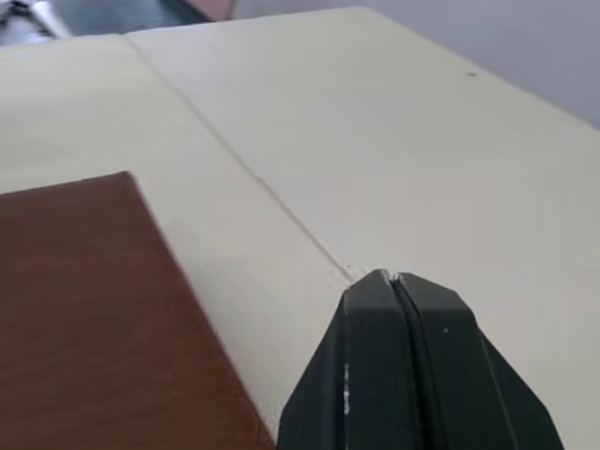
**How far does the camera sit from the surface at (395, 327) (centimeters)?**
7.1 cm

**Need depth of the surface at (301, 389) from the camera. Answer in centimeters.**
7.2 cm

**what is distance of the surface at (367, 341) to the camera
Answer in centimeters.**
6.9 cm

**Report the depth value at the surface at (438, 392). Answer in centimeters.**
6.2 cm

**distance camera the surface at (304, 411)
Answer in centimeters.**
6.7 cm

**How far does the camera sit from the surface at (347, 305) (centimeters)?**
7.6 cm

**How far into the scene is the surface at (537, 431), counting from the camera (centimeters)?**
6.2 cm

